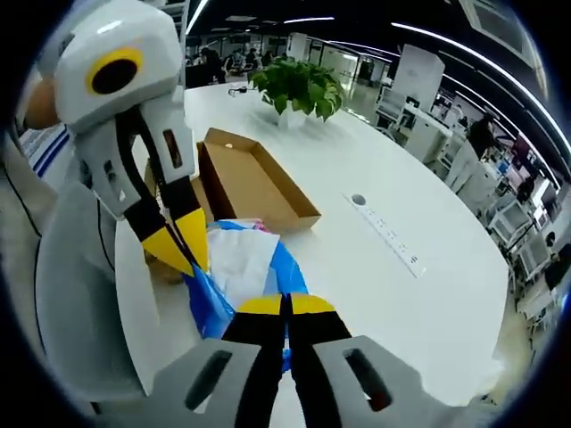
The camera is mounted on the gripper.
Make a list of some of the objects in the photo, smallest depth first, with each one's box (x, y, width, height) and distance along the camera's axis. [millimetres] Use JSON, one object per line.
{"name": "white power strip", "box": [344, 195, 82, 83], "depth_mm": 351}
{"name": "brown cardboard box", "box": [199, 128, 121, 106], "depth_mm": 368}
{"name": "green potted plant", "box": [249, 58, 96, 70], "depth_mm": 557}
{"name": "white desk", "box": [403, 103, 49, 35], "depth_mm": 2199}
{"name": "gray office chair", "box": [377, 86, 29, 38], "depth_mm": 2420}

